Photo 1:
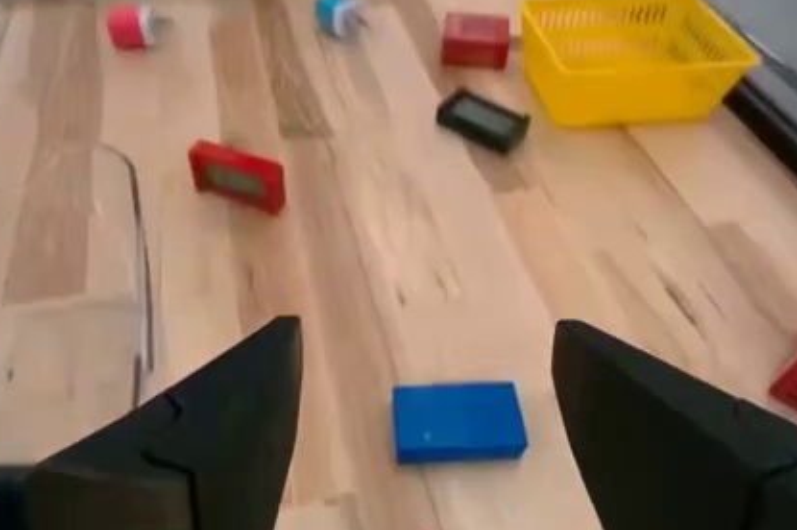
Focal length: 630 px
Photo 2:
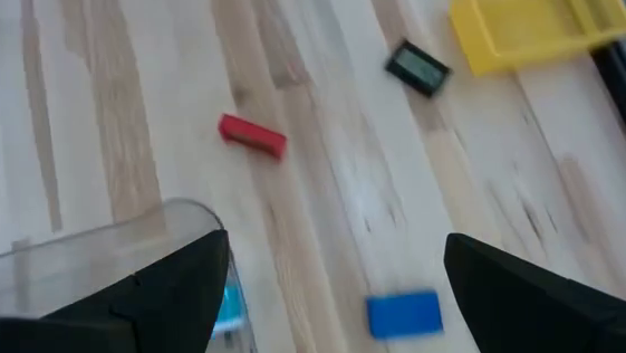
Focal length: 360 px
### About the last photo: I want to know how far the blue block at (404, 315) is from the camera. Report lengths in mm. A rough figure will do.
Depth: 313 millimetres.

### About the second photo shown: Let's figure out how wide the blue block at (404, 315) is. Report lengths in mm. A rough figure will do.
roughly 37 millimetres

